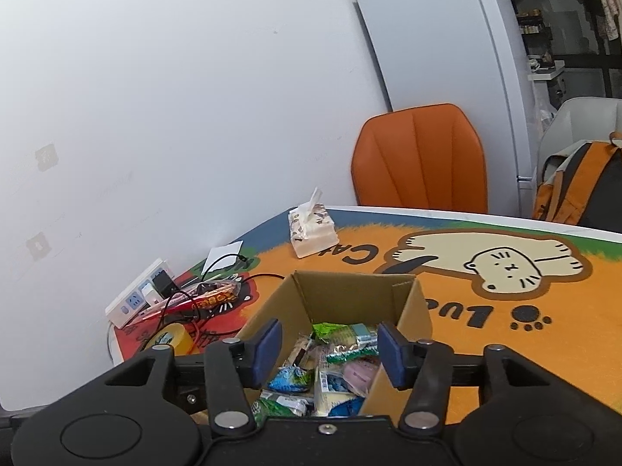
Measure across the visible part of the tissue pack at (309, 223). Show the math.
Actual size: about 8.7 cm
Opposite edges: (289, 232), (329, 215)
Apparent size = sqrt((329 - 289)^2 + (232 - 215)^2) = 43 px
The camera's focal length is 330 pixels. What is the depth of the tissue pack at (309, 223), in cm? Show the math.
Distance from the camera = focal length * actual size / apparent size = 330 * 8.7 / 43 = 66.8 cm
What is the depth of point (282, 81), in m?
0.90
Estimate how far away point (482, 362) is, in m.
0.09
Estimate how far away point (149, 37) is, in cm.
60.2
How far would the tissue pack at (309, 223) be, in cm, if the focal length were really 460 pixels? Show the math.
Distance from the camera = focal length * actual size / apparent size = 460 * 8.7 / 43 = 93.1 cm
